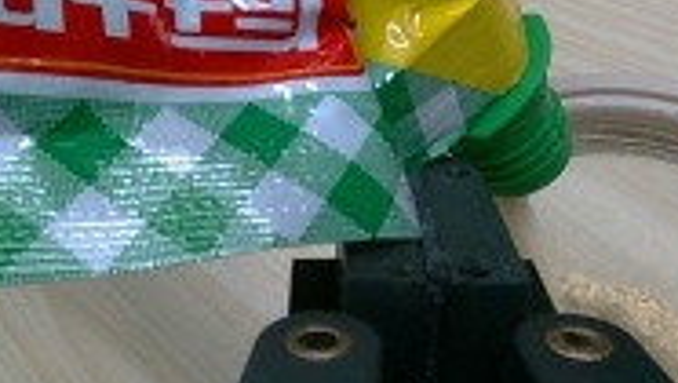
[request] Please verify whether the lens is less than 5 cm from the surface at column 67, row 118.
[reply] no
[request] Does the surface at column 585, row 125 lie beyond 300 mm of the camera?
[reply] no
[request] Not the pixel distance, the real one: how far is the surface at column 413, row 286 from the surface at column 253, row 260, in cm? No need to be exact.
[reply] That's roughly 18 cm.
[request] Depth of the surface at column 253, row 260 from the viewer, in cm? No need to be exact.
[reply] Roughly 25 cm from the viewpoint.
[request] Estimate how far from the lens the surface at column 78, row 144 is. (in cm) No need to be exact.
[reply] 7 cm.
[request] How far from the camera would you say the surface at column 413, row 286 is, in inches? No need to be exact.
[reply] Around 3 in.
